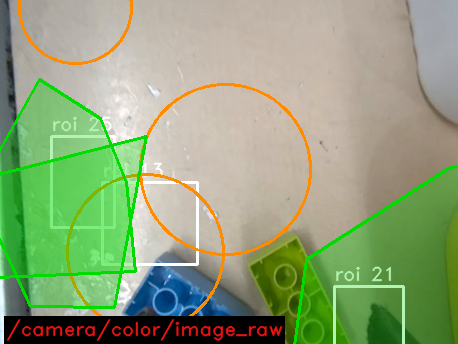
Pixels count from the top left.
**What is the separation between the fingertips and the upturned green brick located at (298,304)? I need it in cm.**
7.0 cm

